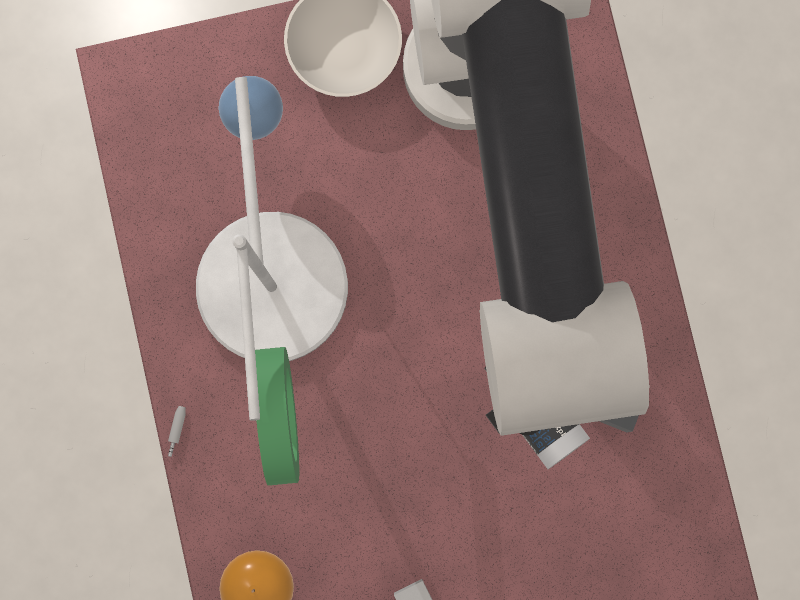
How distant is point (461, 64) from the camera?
4.545 feet

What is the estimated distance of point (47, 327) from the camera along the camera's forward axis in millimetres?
2225

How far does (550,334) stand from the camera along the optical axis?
1069mm

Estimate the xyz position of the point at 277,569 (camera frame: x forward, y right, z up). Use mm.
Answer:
(1471, -113, -249)

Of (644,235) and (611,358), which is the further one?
(644,235)

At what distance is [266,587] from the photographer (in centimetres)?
145.9

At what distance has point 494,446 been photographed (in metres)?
1.53

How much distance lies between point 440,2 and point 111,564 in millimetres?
1336

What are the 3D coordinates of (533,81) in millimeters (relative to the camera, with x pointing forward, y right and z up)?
(1063, 89, 146)

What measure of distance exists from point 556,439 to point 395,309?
0.874ft

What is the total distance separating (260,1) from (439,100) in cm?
81.1

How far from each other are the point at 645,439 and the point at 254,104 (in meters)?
0.49

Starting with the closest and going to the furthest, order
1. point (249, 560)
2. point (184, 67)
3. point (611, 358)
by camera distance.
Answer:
point (611, 358) → point (249, 560) → point (184, 67)

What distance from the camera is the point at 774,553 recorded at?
2193mm

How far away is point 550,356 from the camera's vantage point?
106.6 centimetres

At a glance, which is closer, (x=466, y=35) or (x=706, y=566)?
(x=466, y=35)

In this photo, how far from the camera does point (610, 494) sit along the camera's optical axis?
1.53m
